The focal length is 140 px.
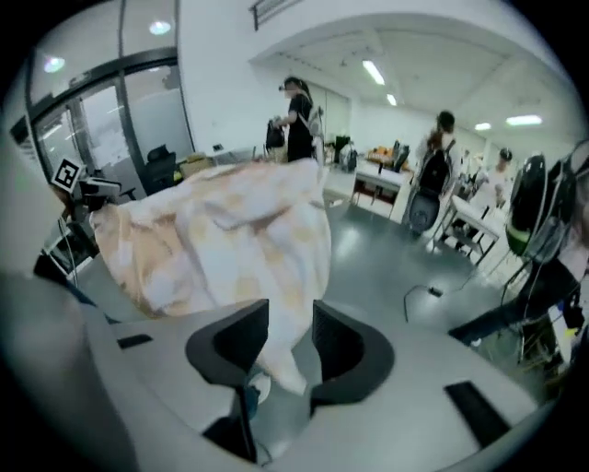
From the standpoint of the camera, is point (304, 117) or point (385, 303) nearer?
point (385, 303)

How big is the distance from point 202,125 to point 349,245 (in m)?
2.753

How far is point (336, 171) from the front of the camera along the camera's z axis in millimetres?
4034

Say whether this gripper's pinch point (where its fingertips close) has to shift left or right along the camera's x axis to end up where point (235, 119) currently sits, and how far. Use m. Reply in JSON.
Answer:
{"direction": "left", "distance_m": 1.052}

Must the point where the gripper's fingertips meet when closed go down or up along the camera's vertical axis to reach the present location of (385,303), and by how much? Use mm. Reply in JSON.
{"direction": "down", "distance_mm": 447}

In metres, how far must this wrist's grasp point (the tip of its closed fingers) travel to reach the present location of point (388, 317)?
1.030

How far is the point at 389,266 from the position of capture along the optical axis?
3.403 feet

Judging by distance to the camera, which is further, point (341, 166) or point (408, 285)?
point (341, 166)

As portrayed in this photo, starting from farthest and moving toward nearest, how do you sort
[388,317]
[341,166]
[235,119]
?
[341,166], [235,119], [388,317]

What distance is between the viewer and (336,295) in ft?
2.915

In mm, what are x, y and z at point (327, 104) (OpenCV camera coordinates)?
(1085, -4199, 3561)

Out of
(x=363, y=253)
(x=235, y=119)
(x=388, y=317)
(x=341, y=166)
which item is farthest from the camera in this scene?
(x=341, y=166)

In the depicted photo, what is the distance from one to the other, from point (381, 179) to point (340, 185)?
1.770 m

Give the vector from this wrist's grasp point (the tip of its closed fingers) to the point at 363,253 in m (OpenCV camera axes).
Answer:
(0.628, 0.135, 1.066)

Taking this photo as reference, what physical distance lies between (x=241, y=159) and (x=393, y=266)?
2.582m

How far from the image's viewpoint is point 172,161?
4.191 ft

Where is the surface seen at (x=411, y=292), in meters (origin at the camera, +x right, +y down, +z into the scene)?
(0.914, 0.470, 0.839)

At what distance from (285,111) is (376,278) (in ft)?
11.951

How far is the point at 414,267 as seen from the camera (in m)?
1.001

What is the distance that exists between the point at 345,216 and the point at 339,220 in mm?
149

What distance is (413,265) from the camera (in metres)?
1.026

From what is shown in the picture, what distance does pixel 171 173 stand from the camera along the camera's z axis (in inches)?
51.01

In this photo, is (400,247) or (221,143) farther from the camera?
(221,143)

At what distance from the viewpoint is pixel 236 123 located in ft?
6.674

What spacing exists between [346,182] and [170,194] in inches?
139.66

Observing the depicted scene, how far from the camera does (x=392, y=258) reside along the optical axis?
3.610 ft

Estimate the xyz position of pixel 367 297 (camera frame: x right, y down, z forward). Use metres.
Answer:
(0.516, 0.457, 0.859)
